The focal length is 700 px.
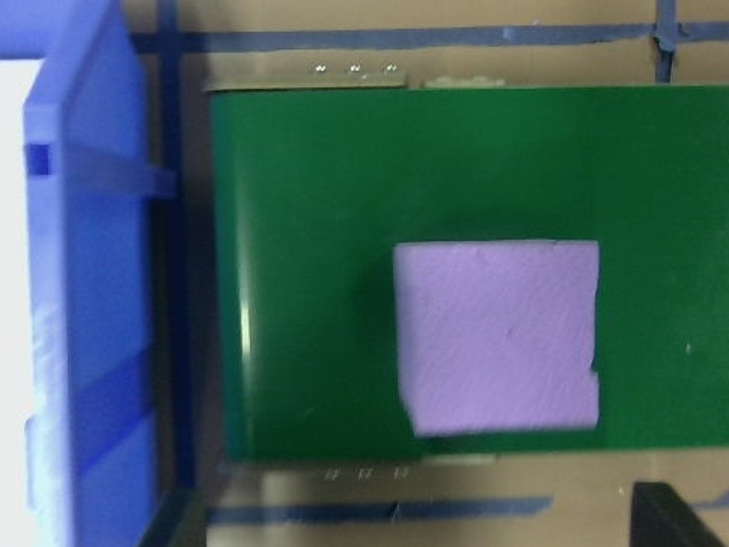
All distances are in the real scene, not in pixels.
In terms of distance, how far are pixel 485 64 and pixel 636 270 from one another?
13.9cm

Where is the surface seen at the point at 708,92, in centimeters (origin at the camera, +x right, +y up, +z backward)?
(14.4, 7.6, -29.0)

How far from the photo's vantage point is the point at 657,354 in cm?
29.6

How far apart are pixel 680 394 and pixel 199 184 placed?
25.1cm

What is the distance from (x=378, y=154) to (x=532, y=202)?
0.068m

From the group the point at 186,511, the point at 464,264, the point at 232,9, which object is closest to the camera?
the point at 186,511

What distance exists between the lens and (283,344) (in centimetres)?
29.3

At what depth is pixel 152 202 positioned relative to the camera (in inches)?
14.20

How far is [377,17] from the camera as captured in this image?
0.362 metres

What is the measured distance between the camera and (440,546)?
1.274 feet

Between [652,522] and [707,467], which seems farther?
[707,467]

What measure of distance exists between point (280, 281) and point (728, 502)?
280 mm

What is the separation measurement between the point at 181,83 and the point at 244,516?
23.6 centimetres

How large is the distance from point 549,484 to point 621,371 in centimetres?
11.7

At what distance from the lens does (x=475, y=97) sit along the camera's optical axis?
0.947 ft

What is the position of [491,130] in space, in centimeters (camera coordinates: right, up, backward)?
(5.3, 6.0, -29.0)

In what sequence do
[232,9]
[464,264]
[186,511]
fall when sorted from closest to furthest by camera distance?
1. [186,511]
2. [464,264]
3. [232,9]

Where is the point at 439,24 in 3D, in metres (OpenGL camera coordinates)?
(0.039, 0.131, -0.362)

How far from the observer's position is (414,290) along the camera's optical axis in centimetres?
28.0

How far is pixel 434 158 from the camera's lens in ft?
0.954

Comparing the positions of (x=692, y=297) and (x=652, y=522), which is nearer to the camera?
(x=652, y=522)

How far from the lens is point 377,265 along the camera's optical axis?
0.292 m

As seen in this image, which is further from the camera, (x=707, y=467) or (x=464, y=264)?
(x=707, y=467)
